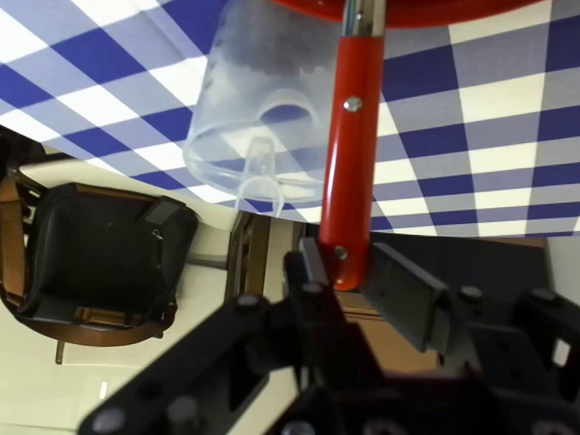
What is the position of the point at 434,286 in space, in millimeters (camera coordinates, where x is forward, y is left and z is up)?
(131, -41, -20)

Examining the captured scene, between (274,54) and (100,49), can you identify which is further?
(100,49)

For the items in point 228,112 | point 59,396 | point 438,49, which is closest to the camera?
point 228,112

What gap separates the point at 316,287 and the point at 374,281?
1.36 inches

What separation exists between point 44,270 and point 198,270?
1.588ft

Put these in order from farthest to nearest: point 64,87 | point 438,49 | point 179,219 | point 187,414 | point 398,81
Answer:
point 179,219 → point 64,87 → point 398,81 → point 438,49 → point 187,414

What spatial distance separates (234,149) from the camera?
0.19 metres

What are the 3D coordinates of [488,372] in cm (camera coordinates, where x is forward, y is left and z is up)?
(9.0, -3.9, -3.0)

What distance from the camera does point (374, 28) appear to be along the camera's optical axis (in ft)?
0.50

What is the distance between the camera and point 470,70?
10.67 inches

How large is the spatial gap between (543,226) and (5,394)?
147.1 centimetres

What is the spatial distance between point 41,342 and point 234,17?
1408mm

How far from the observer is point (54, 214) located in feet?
2.91

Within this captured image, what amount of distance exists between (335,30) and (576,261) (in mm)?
1012

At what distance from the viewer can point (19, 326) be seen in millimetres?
1312

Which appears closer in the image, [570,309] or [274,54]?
[570,309]

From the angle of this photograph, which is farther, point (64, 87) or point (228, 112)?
point (64, 87)

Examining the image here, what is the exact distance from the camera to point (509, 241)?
1.08 m

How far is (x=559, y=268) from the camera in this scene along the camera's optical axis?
1.04m

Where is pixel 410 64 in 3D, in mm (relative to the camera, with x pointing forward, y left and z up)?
(269, -71, 91)

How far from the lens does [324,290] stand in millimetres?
126

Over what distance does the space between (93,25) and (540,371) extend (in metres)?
0.27

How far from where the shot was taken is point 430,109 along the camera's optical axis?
31.0 cm
